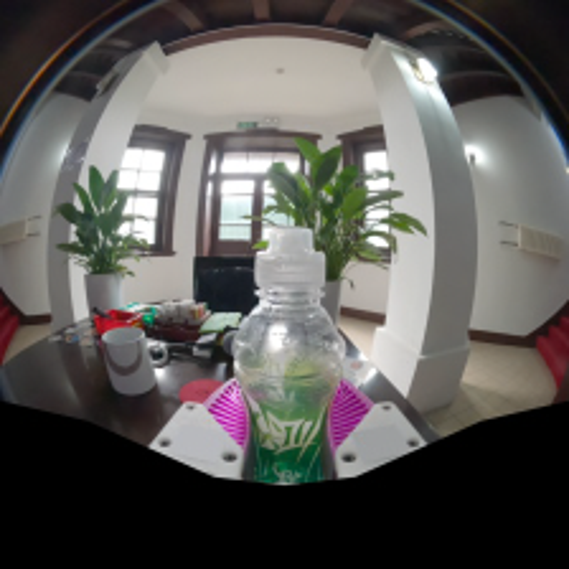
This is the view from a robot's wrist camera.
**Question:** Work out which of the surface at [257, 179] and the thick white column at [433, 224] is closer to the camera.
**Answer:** The thick white column at [433, 224] is closest.

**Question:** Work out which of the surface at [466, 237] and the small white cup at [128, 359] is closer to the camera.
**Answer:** The small white cup at [128, 359] is closest.

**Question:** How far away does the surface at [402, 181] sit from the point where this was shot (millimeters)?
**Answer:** Close to 1132 millimeters.

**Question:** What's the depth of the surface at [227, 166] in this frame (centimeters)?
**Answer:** Somewhere near 345.5 centimeters.

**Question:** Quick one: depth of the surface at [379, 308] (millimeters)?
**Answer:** About 3072 millimeters.

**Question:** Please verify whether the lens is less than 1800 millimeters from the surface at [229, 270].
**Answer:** yes

